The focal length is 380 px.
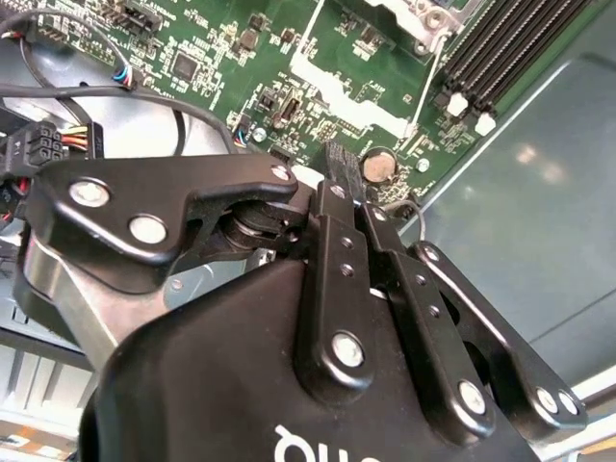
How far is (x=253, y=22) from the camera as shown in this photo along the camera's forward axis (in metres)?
0.19

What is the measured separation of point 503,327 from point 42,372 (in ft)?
1.76

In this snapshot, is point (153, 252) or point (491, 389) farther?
point (491, 389)

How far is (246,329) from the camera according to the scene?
2.74 inches

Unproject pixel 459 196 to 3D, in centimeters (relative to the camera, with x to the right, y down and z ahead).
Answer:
(9.1, -1.9, 22.6)

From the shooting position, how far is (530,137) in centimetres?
19.6

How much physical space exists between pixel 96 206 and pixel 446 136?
206mm

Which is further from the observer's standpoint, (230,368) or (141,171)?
(141,171)

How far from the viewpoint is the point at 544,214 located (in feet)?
0.55

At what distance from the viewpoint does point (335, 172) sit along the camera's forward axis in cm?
14.7

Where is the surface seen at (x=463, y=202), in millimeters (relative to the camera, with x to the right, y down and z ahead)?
(92, -16, 222)

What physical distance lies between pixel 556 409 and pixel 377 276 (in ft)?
0.17

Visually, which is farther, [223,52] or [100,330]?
[223,52]

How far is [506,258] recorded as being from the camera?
0.18 m

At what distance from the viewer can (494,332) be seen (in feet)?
0.34

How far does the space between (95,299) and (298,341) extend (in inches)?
1.49

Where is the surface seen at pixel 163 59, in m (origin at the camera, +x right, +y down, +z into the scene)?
(-0.076, -0.091, 0.203)

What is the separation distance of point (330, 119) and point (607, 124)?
131 mm

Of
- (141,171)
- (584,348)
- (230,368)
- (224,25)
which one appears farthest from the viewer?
(224,25)

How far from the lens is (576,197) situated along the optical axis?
157 millimetres

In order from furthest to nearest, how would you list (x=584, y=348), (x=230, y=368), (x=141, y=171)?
1. (x=584, y=348)
2. (x=141, y=171)
3. (x=230, y=368)

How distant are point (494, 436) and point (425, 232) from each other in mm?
174

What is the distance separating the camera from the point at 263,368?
65 mm
